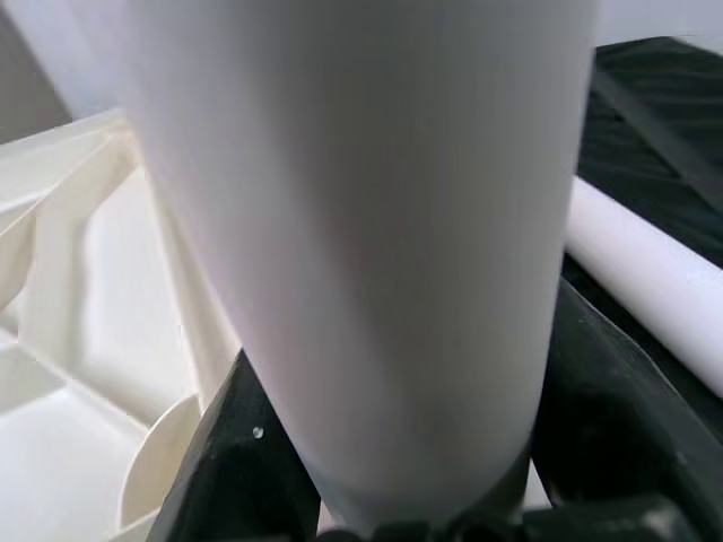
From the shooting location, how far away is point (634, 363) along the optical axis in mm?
63

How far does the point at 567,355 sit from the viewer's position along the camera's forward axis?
62 mm

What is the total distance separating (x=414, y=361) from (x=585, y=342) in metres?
0.026

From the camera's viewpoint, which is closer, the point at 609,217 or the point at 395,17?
the point at 395,17

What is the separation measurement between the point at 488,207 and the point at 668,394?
0.038 m

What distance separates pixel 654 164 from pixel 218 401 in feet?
1.104

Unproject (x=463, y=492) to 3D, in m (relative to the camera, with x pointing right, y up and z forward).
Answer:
(0.014, -0.031, 0.062)

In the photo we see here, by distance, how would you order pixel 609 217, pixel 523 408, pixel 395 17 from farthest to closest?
1. pixel 609 217
2. pixel 523 408
3. pixel 395 17

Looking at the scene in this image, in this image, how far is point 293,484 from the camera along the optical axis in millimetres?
64

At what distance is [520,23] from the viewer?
40 mm

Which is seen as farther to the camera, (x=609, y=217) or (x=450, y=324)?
(x=609, y=217)

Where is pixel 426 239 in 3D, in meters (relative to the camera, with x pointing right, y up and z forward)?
(0.007, 0.003, 0.049)

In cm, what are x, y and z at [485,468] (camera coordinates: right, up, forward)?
(1.6, -2.7, 6.1)

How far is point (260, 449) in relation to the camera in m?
0.059

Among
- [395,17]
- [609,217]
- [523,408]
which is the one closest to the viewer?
[395,17]

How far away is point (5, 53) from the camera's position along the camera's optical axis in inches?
15.41

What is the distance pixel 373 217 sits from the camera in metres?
0.047

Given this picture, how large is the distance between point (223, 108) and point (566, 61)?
3.3 cm

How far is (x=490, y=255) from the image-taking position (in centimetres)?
5.2

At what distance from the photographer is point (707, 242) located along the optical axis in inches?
8.96

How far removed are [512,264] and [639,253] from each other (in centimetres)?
20.5

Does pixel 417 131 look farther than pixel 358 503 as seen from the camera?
No

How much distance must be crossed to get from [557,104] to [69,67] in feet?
1.540
